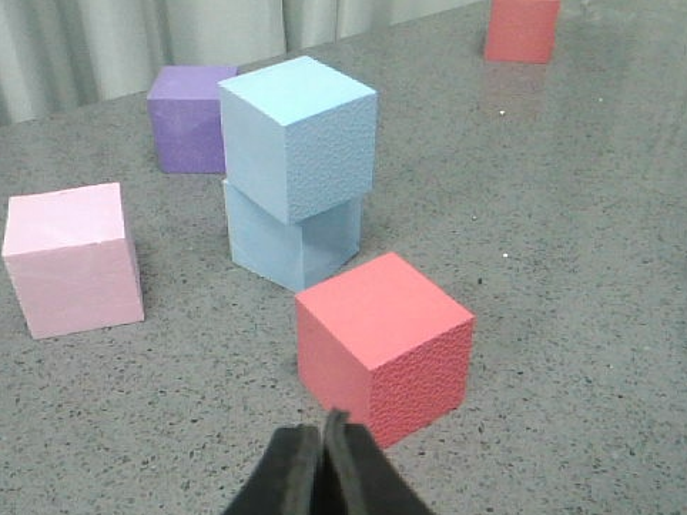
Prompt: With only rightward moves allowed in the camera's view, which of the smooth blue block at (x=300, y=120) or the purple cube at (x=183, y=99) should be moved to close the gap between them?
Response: the purple cube

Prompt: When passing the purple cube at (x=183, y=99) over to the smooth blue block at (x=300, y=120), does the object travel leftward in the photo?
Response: no

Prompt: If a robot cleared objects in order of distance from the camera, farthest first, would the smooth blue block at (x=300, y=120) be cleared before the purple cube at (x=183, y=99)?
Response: no

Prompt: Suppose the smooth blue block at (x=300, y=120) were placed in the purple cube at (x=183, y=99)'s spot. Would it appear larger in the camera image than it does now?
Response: no

